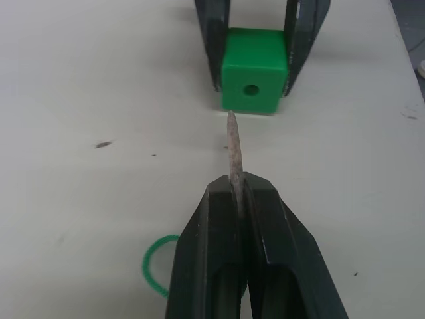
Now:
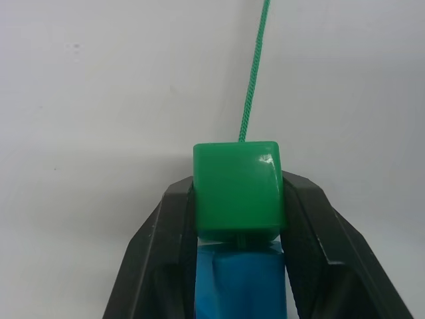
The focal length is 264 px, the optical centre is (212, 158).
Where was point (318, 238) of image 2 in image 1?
on the gripper
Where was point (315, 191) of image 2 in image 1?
on the gripper
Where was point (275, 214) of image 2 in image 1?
moved
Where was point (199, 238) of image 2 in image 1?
moved
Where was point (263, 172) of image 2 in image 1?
moved
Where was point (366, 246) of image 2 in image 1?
on the gripper
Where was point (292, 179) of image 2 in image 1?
on the gripper
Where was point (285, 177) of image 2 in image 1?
on the gripper
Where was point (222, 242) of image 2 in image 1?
moved
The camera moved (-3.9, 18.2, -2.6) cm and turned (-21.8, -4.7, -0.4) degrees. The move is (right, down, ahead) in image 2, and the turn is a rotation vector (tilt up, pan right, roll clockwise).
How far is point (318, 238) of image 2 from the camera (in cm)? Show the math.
In image 1: it moves with the camera, so can't triangulate
Depth by eye ≈ 6.1 cm
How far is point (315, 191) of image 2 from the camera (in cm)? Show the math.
In image 1: it moves with the camera, so can't triangulate
Depth by eye ≈ 7.3 cm
